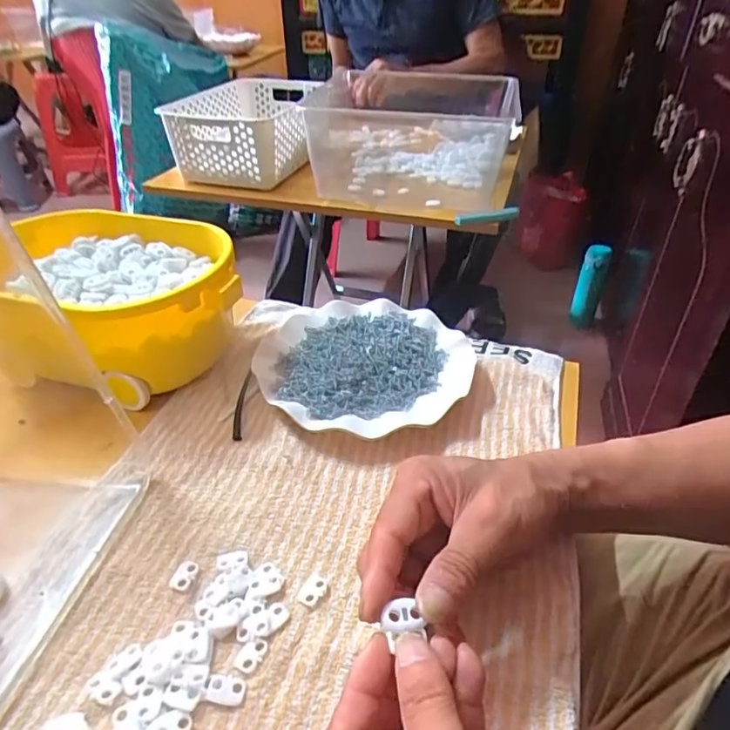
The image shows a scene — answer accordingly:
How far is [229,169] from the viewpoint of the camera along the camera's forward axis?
0.855 metres

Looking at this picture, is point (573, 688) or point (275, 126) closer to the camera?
point (573, 688)

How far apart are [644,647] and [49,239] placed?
62.0 cm

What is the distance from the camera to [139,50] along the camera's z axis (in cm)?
137.4

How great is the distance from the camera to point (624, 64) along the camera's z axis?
137.1 cm

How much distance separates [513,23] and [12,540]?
177.5 centimetres

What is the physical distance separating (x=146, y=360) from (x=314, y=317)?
16.4 cm

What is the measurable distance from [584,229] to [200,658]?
174.9 cm

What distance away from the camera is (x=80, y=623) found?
11.97 inches

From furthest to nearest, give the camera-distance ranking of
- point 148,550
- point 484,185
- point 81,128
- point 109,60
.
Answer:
point 81,128, point 109,60, point 484,185, point 148,550

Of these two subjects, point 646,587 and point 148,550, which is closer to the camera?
point 148,550

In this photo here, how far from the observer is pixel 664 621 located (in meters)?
0.370

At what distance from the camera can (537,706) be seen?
0.266m

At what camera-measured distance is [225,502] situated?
0.369 m

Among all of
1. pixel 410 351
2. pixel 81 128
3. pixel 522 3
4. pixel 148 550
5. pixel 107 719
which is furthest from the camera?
pixel 81 128

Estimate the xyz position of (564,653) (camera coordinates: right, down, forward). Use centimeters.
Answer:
(10.9, 15.7, 28.8)

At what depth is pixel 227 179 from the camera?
0.868m

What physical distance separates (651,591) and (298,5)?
1886 mm

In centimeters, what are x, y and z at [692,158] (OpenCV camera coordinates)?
(47.5, -30.0, 76.7)

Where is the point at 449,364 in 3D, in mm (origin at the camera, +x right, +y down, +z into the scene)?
(75, 0, 467)

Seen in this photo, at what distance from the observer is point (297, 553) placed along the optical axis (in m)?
0.337

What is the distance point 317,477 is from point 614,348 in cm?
137.3

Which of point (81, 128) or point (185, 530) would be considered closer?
point (185, 530)
